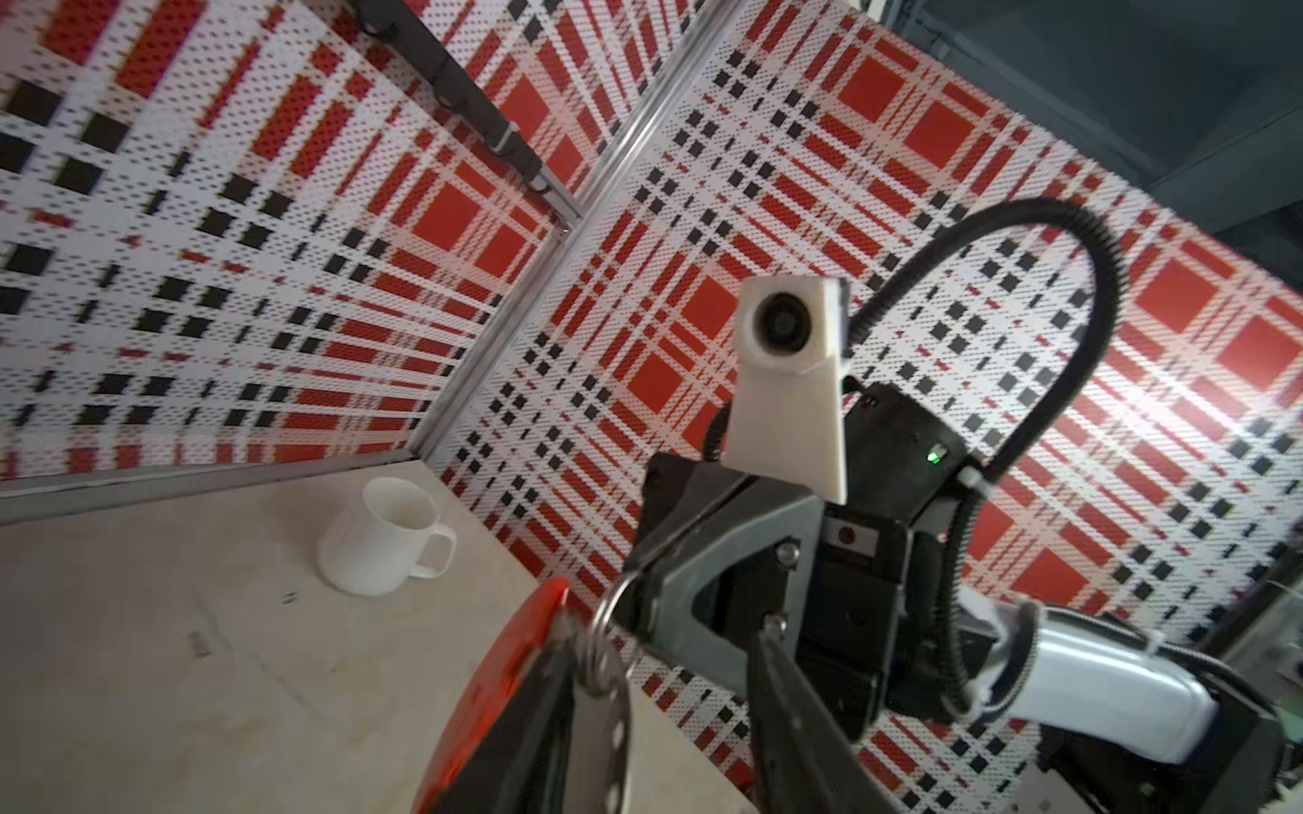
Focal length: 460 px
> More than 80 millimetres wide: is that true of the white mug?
yes
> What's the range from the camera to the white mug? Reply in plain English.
It's about 460 millimetres away.
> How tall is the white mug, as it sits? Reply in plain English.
I'd say 87 millimetres.
